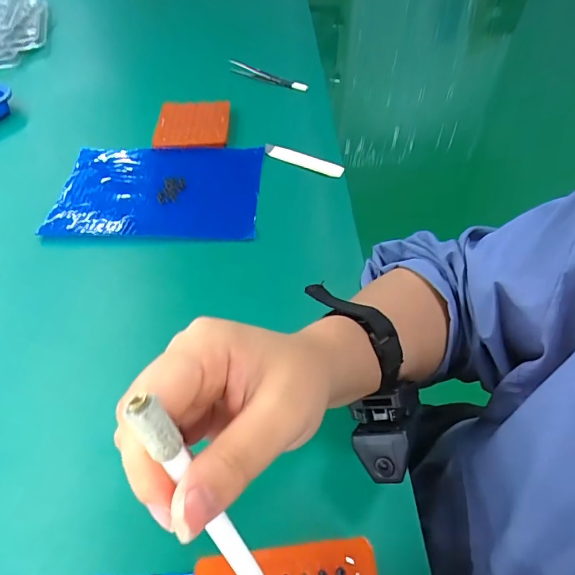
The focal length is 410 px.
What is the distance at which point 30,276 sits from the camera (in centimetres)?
39.3

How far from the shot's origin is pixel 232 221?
0.44m

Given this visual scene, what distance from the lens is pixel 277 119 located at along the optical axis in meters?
0.74

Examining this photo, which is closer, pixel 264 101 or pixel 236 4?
pixel 236 4

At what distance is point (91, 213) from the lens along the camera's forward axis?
1.448ft

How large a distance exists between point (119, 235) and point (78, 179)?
4.78 inches

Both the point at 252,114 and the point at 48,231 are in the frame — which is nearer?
the point at 48,231

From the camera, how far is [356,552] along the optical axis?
0.19 metres

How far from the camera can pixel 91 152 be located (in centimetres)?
49.9

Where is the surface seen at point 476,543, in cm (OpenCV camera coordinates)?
(11.9, 16.1, 25.8)

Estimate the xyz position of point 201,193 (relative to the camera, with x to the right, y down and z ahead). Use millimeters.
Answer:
(-96, -105, 459)

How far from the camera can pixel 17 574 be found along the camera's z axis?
25.3 cm

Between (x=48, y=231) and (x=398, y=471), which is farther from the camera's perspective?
(x=48, y=231)

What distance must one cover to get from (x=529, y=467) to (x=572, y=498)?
0.070 feet

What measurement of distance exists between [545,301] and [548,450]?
8.0cm

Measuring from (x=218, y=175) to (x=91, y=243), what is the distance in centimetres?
15.8

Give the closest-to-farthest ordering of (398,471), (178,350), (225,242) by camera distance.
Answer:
1. (178,350)
2. (398,471)
3. (225,242)

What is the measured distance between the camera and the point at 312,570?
7.46 inches

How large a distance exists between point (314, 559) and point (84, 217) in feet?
1.28

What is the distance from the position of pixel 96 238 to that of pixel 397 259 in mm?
296

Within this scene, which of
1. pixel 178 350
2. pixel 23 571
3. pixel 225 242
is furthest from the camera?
pixel 225 242

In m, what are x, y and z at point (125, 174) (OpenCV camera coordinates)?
(-0.187, -0.131, 0.474)

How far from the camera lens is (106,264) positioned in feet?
1.31
